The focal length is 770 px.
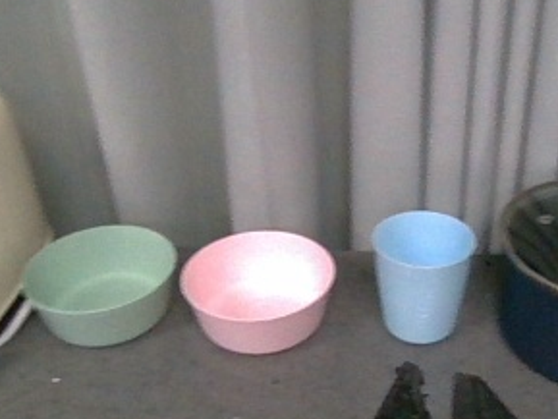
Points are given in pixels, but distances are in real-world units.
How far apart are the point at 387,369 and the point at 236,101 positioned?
24.2cm

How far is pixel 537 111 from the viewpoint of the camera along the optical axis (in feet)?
1.979

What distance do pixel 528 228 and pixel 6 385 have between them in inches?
15.55

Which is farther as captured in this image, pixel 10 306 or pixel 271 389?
pixel 10 306

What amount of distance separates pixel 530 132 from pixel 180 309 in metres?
0.321

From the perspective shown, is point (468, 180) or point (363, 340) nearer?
point (363, 340)

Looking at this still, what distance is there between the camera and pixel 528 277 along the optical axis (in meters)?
0.513

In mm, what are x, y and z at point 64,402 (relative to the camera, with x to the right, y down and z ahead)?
(-149, 136, 553)

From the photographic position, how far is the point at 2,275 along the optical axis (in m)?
0.618

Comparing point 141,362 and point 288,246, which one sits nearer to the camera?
point 141,362

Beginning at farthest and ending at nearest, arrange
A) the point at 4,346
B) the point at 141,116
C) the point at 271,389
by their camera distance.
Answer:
the point at 141,116 → the point at 4,346 → the point at 271,389

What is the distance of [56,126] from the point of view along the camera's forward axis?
706mm

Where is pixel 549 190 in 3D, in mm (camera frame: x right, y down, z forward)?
(216, -15, 596)

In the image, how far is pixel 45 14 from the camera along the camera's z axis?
2.129ft

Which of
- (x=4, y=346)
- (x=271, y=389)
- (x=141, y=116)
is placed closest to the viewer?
(x=271, y=389)

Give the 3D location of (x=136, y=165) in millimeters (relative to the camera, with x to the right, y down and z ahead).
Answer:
(-120, -38, 673)

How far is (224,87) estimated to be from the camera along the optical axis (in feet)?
2.050

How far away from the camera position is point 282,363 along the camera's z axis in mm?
571

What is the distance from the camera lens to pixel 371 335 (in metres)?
0.593

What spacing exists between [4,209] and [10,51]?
14.2 cm

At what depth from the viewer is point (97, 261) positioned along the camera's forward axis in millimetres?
665

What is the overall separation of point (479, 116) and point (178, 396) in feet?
1.037

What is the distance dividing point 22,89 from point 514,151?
42.2 centimetres
